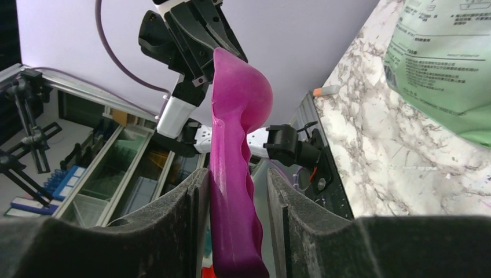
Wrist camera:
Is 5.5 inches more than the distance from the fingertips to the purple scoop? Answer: Yes.
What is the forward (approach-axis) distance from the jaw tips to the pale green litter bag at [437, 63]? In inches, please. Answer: Around 6.7 inches.
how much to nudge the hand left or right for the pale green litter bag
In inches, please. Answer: Right by 8.9 inches.
